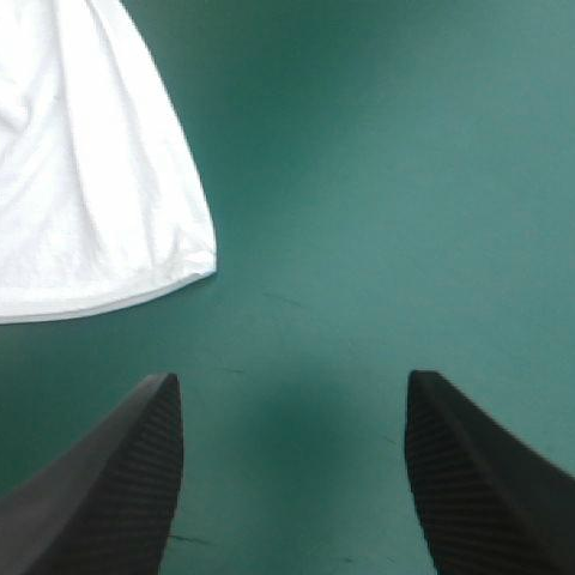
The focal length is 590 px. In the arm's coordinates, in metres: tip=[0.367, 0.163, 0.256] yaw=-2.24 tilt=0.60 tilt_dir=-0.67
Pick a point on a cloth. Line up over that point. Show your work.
Cloth: pixel (50, 197)
Where the gripper would land: (278, 407)
Error right in the picture ≈ -0.122 m
Error up in the picture ≈ 0.106 m
Picture right, in the arm's axes = (cos(yaw), sin(yaw)) = (cos(-2.24), sin(-2.24)) = (-0.620, -0.784)
Picture up, in the arm's axes = (-sin(yaw), cos(yaw)) = (0.784, -0.620)
Move = error right · picture right + error up · picture up = -0.122 · (-0.620, -0.784) + 0.106 · (0.784, -0.620) = (0.159, 0.030) m
Goal = tip + move = (0.367, 0.163) + (0.159, 0.030) = (0.526, 0.193) m
Length of the move = √(0.159² + 0.030²) = 0.162 m
Already lined up (within 0.02 m)? 0.162 ≥ 0.02, so no
